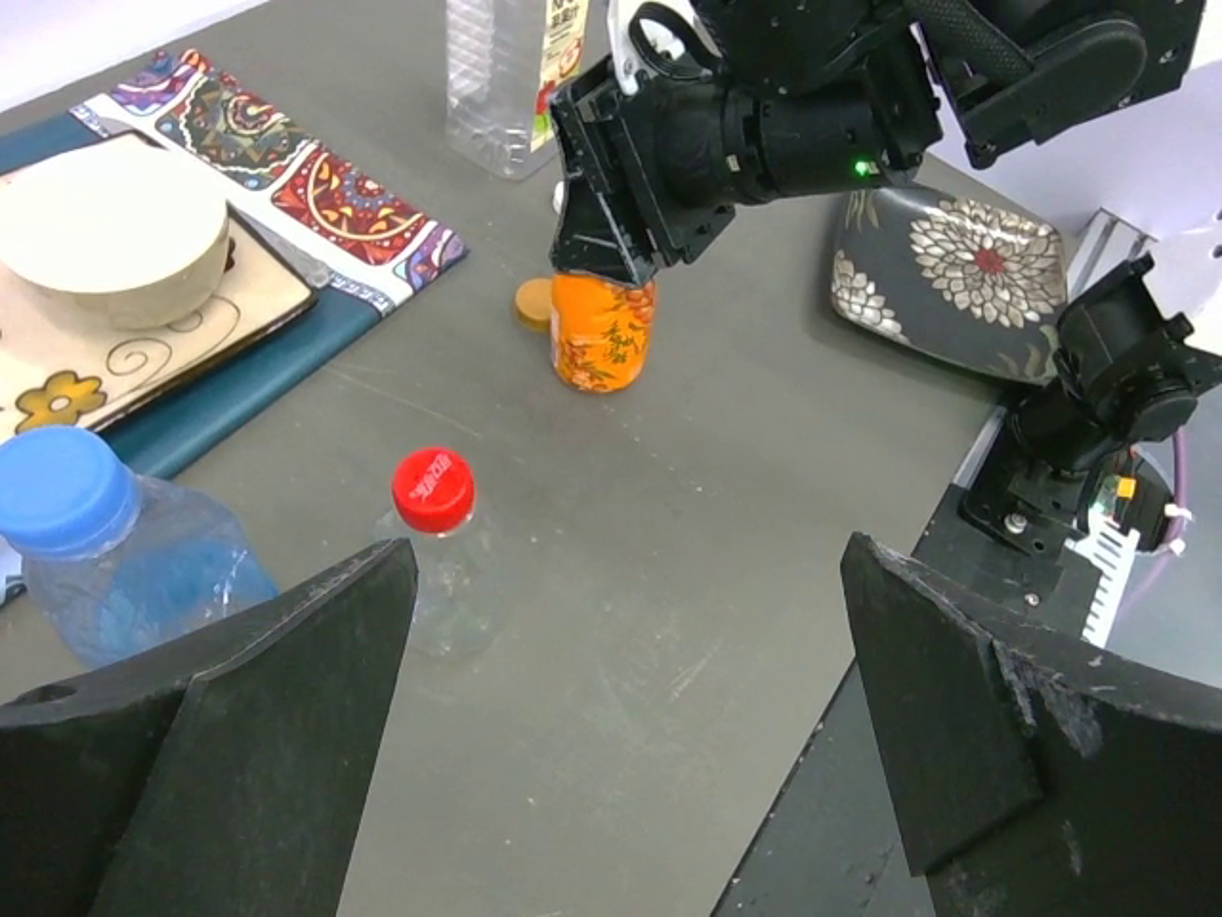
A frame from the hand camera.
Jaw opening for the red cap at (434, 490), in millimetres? It measures about 30 millimetres.
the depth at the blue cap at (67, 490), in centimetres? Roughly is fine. 19 centimetres from the camera.
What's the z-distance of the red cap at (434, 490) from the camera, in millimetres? It's 273 millimetres away.
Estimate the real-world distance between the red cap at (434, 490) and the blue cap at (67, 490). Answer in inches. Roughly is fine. 4 inches or so.
